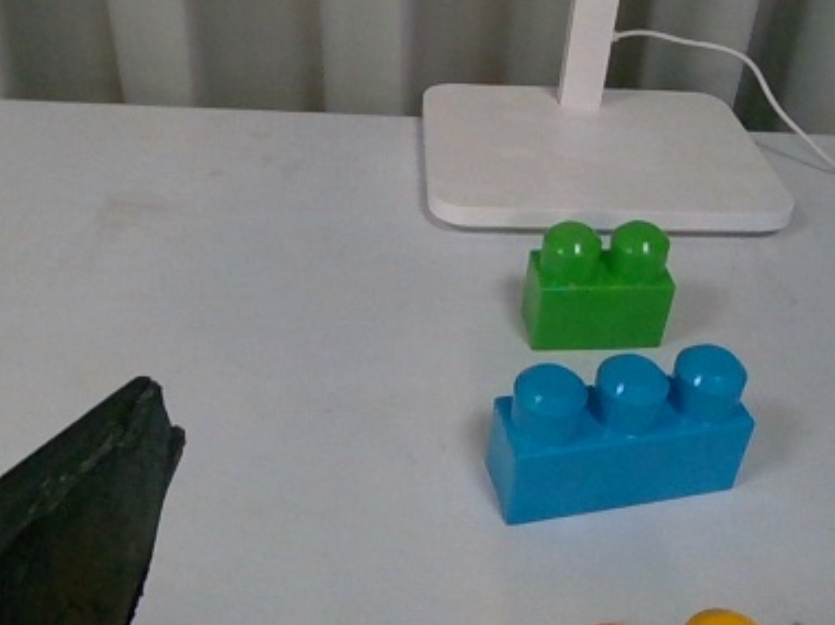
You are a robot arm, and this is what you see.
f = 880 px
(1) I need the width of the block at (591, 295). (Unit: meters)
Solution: 0.069 m
